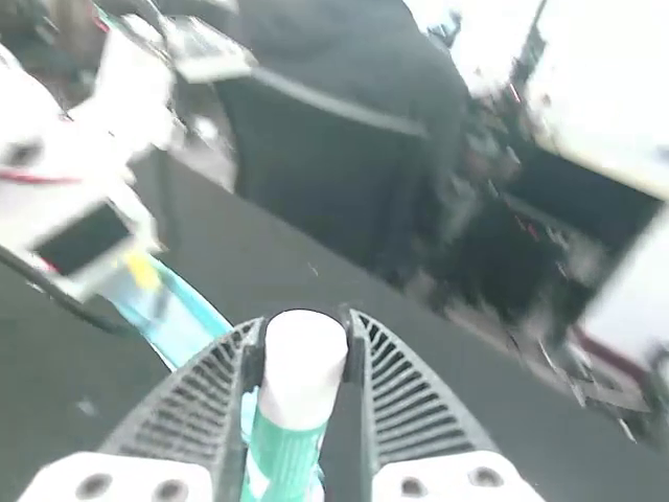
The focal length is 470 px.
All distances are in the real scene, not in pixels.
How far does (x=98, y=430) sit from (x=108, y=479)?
1.153ft

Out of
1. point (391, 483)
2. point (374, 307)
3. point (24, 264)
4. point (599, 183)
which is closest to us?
point (391, 483)

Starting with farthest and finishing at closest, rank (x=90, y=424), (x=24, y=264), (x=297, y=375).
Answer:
(x=90, y=424) > (x=24, y=264) > (x=297, y=375)

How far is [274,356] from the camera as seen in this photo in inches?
4.62

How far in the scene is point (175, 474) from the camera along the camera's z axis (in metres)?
0.073

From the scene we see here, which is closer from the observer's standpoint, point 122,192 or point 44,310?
point 122,192

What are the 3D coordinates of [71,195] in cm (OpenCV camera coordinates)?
(-10.3, -2.1, 19.1)

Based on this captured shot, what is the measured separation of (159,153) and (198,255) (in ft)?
0.868

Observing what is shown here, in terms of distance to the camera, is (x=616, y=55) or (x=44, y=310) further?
(x=616, y=55)

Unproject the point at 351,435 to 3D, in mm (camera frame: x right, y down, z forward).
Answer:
(20, 162, 409)

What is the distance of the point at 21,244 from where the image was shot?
0.185 meters

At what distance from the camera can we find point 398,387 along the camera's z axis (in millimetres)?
98

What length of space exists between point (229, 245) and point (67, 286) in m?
0.386

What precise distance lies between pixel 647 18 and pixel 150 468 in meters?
1.730

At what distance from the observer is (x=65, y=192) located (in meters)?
0.190

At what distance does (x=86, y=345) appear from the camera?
0.433 metres

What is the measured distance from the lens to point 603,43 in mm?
1460

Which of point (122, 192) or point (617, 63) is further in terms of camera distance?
point (617, 63)

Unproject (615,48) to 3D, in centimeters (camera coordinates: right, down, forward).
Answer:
(87.3, -60.3, 144.2)

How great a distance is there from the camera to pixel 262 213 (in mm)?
660

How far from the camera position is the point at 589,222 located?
4.378 feet

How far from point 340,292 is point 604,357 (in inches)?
55.13

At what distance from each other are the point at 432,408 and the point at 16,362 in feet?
1.411
